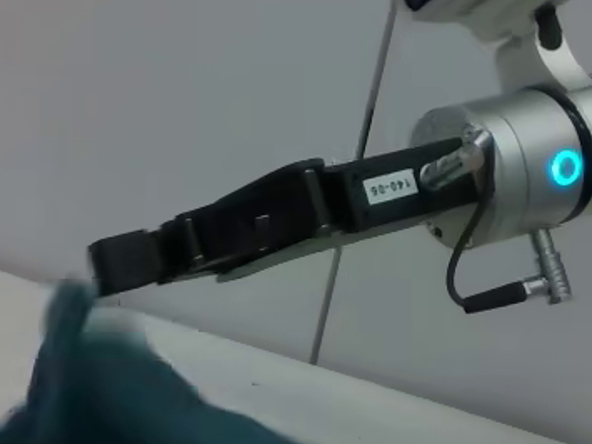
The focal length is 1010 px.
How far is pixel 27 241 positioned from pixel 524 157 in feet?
1.84

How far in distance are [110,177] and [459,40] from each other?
0.992ft

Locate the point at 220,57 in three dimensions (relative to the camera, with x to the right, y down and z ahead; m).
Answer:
(-0.060, -0.131, 0.811)

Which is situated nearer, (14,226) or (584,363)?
(584,363)

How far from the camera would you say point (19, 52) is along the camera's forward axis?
2.819 ft

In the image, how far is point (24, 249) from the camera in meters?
0.87

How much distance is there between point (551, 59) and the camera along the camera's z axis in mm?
447

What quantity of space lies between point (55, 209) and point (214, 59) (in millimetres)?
190

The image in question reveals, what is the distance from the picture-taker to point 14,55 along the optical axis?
0.86 m

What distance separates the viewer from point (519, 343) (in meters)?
0.77

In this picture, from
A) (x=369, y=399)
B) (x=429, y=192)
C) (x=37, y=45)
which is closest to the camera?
(x=429, y=192)

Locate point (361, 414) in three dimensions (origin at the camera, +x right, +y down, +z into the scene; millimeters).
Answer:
(45, 133, 700)

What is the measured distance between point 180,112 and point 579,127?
0.45 meters

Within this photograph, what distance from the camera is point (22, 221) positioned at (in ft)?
2.86

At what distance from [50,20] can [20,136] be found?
0.330 feet

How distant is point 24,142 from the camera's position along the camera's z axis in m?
0.86

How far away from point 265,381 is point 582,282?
0.790 feet

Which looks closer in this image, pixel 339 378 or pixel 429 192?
pixel 429 192

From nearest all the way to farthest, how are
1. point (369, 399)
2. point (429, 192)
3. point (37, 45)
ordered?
point (429, 192) < point (369, 399) < point (37, 45)

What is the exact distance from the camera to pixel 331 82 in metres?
0.79

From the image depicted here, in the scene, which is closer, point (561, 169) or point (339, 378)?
point (561, 169)

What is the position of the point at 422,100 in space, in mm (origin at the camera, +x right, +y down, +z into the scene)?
(94, -90, 772)

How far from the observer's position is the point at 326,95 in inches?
31.13
